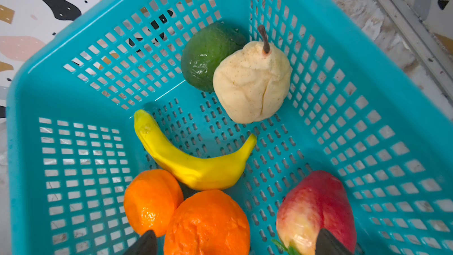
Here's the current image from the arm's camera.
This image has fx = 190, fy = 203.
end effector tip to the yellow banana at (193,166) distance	10.3 cm
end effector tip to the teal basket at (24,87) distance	23.2 cm
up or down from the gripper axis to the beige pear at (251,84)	up
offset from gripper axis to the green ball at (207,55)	2.6 cm to the left, then 6.6 cm up
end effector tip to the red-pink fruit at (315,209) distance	7.7 cm
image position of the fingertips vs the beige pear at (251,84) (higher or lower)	lower
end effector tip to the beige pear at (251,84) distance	10.2 cm
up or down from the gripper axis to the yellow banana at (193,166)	down
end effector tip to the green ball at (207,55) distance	15.7 cm
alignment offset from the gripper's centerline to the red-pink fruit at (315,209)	6.1 cm to the right, then 2.6 cm down
